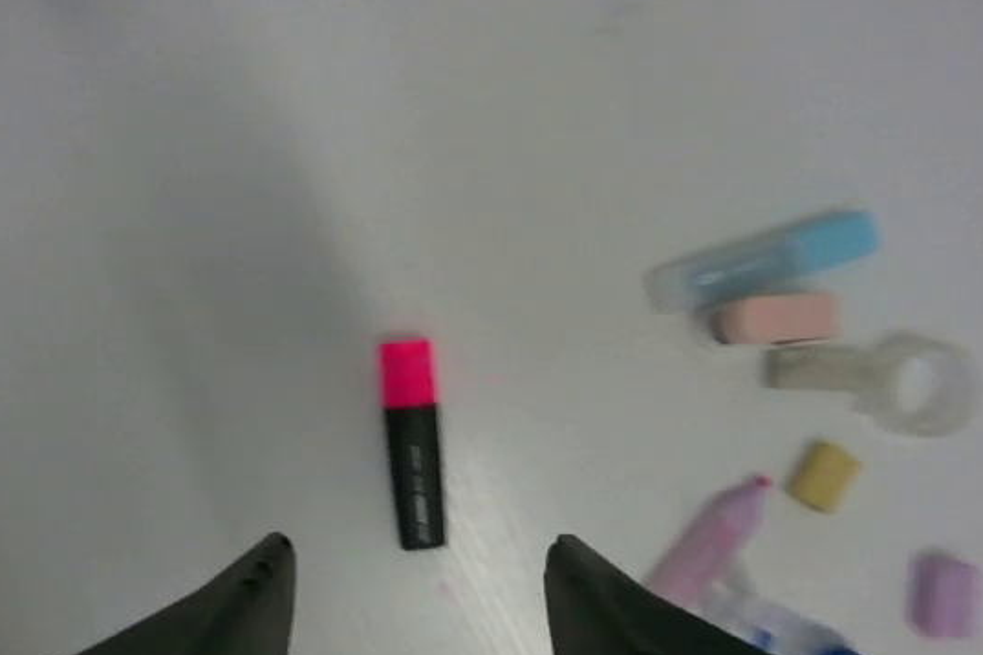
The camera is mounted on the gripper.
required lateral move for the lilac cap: right
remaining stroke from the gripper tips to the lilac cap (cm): 10.4
